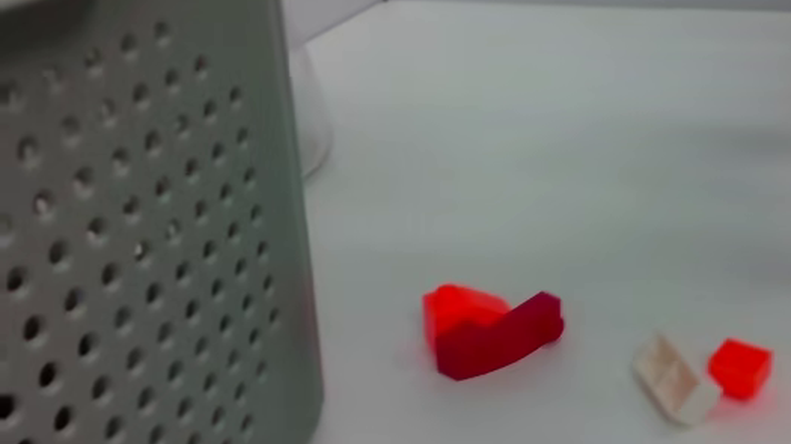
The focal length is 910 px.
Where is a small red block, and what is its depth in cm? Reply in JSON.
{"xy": [739, 366], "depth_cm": 29.4}
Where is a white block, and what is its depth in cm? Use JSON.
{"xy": [677, 383], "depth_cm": 29.1}
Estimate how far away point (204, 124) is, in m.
0.205
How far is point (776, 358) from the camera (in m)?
0.317
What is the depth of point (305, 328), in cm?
26.2
